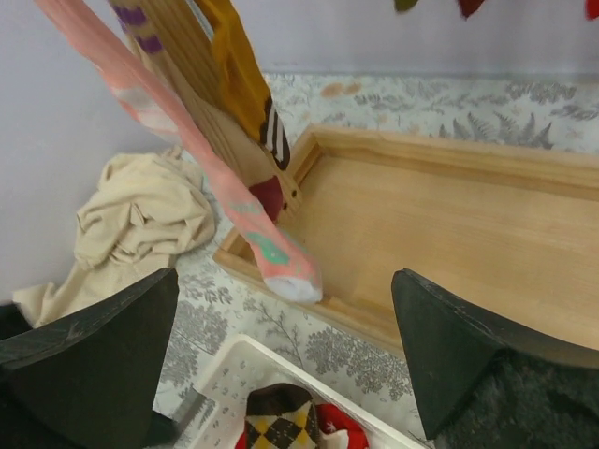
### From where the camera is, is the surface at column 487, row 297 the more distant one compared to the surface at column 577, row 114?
no

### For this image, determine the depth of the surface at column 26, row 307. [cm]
~61.5 cm

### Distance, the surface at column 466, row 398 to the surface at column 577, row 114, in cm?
~50.4 cm

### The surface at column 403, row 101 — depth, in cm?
~60.2 cm

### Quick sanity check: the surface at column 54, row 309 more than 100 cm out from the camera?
no

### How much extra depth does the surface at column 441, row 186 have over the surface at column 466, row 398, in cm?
~38.9 cm

